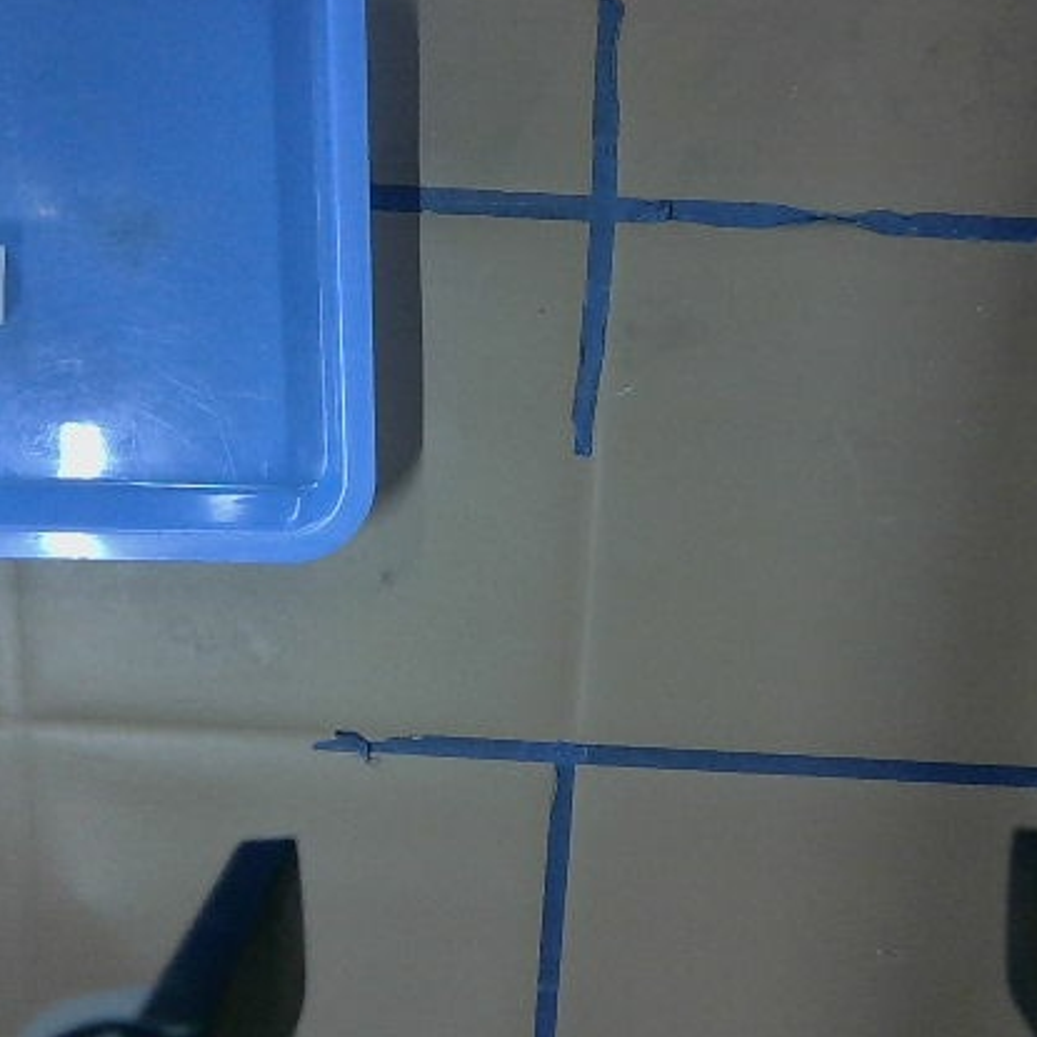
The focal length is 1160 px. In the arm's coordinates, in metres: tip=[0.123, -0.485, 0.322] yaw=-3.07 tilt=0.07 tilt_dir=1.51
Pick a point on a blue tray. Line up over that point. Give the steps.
Blue tray: at (83, 58)
Spot straight below the gripper: (599, 439)
Error right in the image ≈ -0.197 m
Error up in the image ≈ 0.156 m
Image right, in the arm's axes = (cos(yaw), sin(yaw)) = (cos(-3.07), sin(-3.07)) = (-0.997, -0.072)
Image up, in the arm's axes = (-sin(yaw), cos(yaw)) = (0.072, -0.997)
Move = error right × image right + error up × image up = -0.197 × (-0.997, -0.072) + 0.156 × (0.072, -0.997) = (0.208, -0.141) m
Goal = tip + move = (0.123, -0.485) + (0.208, -0.141) = (0.331, -0.626) m
Distance to move = √(0.208² + (-0.141)²) = 0.251 m
Lined up already (within 0.02 m)? 0.251 ≥ 0.02, so no
